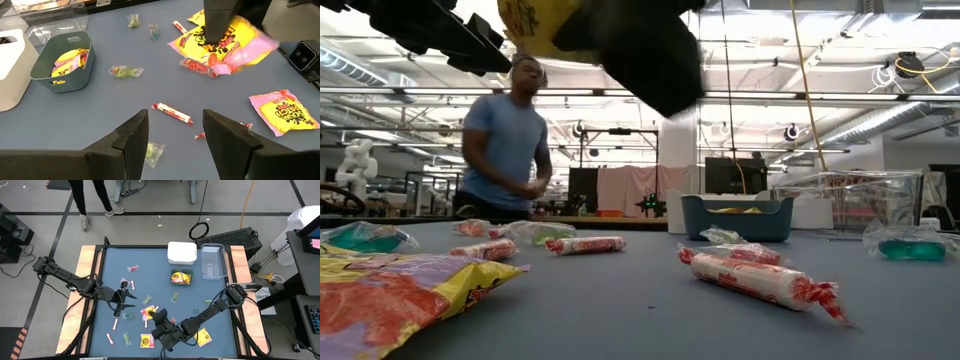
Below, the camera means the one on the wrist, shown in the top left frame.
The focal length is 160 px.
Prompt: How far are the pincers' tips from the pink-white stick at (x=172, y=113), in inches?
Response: 7.1

